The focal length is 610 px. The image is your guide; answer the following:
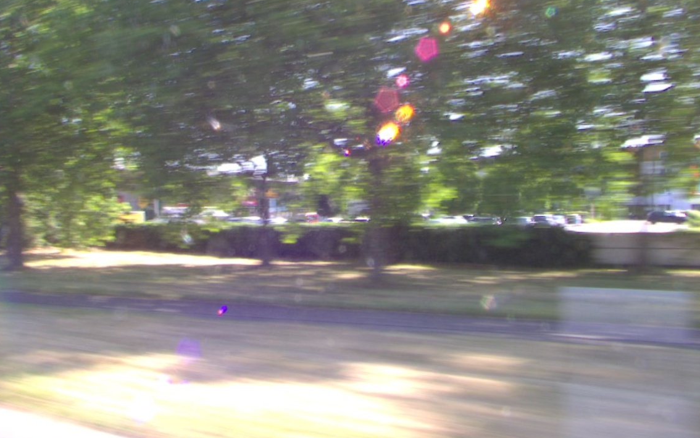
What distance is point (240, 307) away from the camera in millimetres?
11999

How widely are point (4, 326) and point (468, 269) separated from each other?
1781cm

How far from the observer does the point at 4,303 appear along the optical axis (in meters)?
11.1

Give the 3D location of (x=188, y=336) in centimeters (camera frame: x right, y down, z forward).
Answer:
(-219, 153, 797)

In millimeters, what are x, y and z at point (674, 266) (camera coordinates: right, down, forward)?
(10986, 1572, 22194)

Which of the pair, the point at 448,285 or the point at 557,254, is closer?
the point at 448,285

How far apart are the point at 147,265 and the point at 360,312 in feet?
58.8

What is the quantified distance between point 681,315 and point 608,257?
12.4 meters

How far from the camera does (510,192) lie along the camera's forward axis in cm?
1347

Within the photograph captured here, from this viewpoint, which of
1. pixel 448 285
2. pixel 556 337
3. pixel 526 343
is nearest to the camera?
pixel 526 343

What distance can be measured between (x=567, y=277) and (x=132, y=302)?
45.3ft

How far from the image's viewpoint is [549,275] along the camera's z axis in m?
21.1

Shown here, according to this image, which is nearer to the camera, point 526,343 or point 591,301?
point 526,343

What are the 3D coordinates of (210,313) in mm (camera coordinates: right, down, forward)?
(-2643, 1703, 11157)

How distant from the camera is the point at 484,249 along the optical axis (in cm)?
2476

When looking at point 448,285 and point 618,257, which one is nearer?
point 448,285

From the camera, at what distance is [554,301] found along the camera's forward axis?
42.8 ft

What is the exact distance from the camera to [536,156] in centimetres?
1384

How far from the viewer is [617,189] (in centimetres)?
2419

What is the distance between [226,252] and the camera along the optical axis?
3493cm

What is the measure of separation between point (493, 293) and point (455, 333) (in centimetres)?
650

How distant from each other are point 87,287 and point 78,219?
2126 cm

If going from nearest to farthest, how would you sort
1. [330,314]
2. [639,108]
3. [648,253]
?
1. [330,314]
2. [639,108]
3. [648,253]
